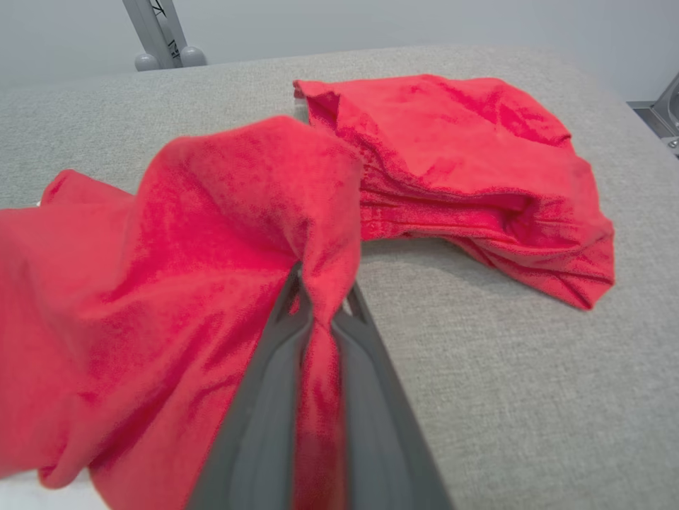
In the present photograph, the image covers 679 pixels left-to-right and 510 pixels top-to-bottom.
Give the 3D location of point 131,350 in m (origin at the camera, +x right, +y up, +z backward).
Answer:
(-0.071, -0.033, -0.115)

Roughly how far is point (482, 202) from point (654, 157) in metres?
0.194

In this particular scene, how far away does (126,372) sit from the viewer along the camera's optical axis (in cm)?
11.6

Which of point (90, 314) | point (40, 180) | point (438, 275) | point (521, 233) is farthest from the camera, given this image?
point (40, 180)

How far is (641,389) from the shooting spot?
15.7 centimetres

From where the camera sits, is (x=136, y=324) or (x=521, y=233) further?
(x=521, y=233)

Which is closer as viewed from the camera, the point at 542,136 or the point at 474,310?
the point at 474,310

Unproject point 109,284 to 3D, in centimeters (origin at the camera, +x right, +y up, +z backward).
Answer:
(-7.9, -1.0, -11.6)

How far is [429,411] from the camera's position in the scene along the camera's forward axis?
0.495 feet

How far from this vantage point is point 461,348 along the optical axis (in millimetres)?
165

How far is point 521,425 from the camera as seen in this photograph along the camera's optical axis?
0.149 metres

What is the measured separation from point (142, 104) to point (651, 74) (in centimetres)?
91.2

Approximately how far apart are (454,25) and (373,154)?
580 millimetres

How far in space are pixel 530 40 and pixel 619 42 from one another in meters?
0.173

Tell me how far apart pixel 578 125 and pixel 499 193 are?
6.89 inches

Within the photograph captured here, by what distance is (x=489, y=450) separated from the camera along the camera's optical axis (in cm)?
14.4

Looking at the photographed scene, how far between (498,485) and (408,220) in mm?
114

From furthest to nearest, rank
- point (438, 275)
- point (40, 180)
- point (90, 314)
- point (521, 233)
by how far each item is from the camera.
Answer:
point (40, 180) > point (438, 275) > point (521, 233) > point (90, 314)

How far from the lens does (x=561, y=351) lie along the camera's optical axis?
0.165m

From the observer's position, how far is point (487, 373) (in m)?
0.159

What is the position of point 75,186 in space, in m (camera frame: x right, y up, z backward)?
(-0.148, 0.038, -0.186)

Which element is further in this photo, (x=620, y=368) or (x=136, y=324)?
(x=620, y=368)

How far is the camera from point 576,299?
0.174 meters
